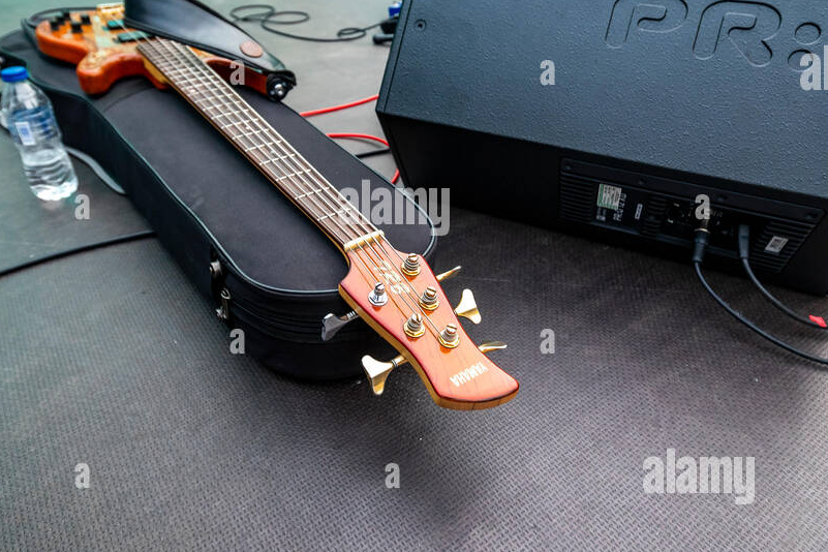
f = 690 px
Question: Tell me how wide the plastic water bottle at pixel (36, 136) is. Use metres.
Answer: Approximately 0.071 metres

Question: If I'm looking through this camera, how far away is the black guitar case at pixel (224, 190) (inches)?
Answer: Approximately 32.8 inches

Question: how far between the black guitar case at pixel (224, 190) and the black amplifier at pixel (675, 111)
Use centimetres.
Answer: Approximately 53.1 centimetres

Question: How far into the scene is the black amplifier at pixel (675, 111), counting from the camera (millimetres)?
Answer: Approximately 773 millimetres

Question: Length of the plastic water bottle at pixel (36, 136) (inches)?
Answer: Approximately 9.0 inches

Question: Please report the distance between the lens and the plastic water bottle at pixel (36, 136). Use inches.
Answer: Approximately 44.4 inches

